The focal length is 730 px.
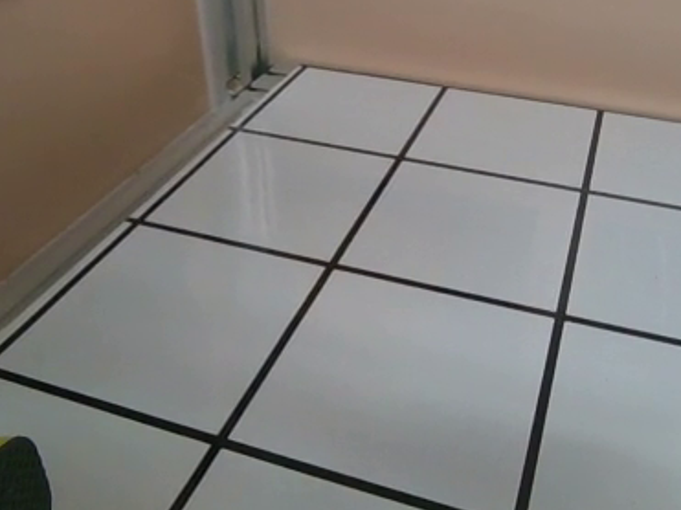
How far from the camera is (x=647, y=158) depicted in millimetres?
391

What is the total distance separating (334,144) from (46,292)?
174 millimetres

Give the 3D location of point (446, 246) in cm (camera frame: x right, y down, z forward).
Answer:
(4.9, -0.4, 33.2)

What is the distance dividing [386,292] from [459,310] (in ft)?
0.106

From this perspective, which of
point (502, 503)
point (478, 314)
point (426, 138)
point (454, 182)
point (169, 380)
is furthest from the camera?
point (426, 138)

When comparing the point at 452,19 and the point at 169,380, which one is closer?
the point at 169,380

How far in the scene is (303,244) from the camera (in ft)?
1.106

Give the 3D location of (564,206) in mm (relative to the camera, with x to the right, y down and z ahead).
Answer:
(112, -24, 356)

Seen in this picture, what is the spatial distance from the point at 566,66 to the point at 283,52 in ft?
0.694

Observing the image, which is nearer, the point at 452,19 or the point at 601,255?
the point at 601,255

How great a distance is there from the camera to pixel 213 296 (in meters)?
0.310

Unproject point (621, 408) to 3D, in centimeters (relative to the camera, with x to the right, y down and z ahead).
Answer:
(9.9, 5.4, 25.4)

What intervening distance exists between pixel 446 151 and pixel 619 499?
0.225 meters

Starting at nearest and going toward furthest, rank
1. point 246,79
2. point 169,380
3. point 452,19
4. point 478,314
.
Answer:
point 169,380, point 478,314, point 452,19, point 246,79

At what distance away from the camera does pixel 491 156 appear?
0.396 metres

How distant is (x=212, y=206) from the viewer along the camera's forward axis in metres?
0.365

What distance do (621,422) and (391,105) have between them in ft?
0.853

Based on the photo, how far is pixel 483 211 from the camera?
35.3 centimetres

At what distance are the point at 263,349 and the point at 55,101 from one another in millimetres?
207

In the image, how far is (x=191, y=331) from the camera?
293mm

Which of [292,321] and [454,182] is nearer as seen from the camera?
[292,321]

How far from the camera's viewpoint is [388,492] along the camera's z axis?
231 millimetres

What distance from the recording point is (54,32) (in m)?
0.387
